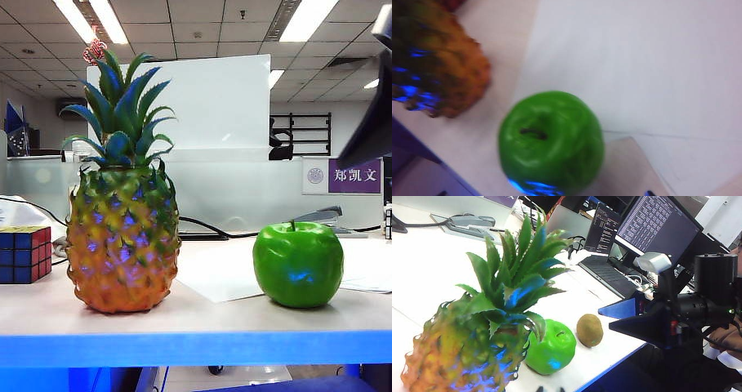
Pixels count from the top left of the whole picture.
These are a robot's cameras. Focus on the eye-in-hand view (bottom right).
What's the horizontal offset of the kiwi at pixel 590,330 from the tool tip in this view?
Should be 3.3 centimeters to the right.
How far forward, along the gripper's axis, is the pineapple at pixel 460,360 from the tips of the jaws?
Around 9.2 centimeters to go.
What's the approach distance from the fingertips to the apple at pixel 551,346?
22.6 centimeters ahead.
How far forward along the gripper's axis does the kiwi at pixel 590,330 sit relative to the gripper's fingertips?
About 36.1 centimeters, forward only.
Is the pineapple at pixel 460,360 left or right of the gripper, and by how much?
Just about 8.5 centimeters to the left.
